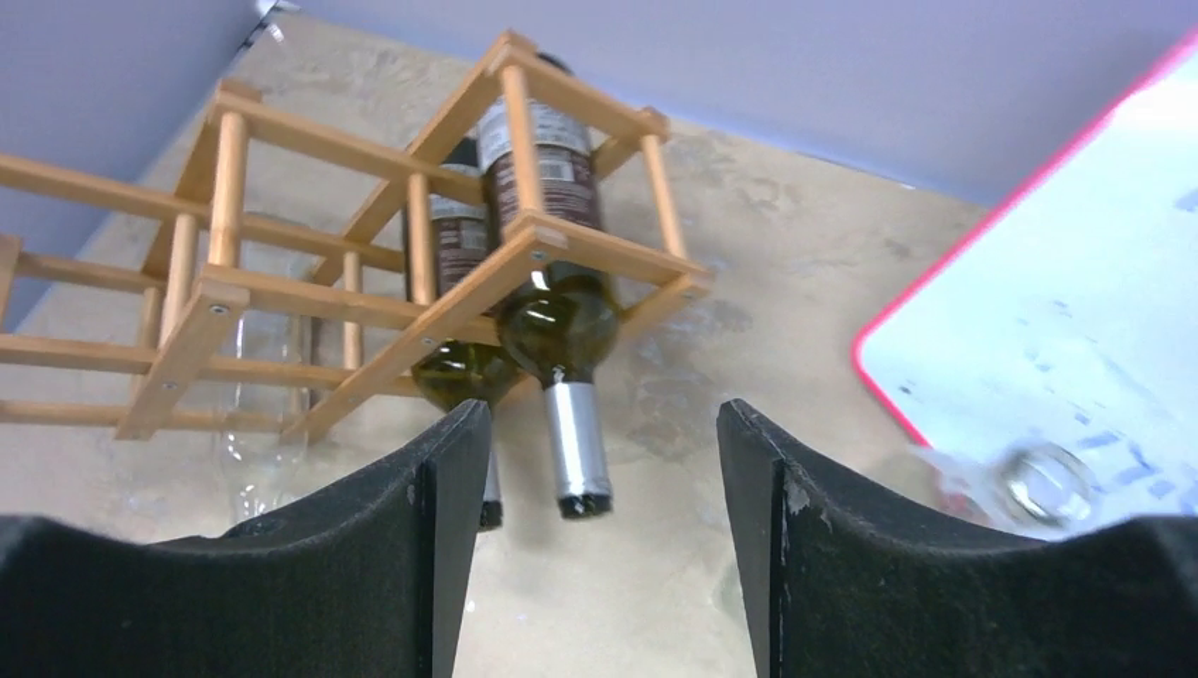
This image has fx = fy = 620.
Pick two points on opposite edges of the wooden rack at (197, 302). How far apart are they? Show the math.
Physical size ≈ 17.5 cm
Edge pixels: (289, 113), (369, 395)
Size in the image = √((369 − 289)² + (395 − 113)²) = 293 px
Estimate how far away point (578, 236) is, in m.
0.289
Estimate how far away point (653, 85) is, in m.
0.580
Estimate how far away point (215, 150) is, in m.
0.345
